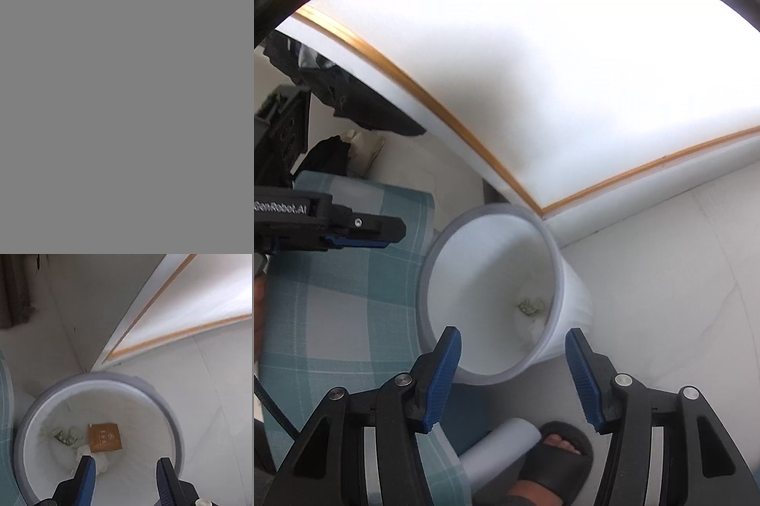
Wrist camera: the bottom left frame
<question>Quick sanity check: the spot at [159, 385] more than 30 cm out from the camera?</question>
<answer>yes</answer>
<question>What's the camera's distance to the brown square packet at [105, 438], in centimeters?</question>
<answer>39.3 cm, roughly.</answer>
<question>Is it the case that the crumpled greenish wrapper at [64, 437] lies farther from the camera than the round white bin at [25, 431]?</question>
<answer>yes</answer>
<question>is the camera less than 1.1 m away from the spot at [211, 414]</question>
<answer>yes</answer>
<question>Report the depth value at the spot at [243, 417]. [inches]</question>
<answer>Maybe 21.8 in.</answer>
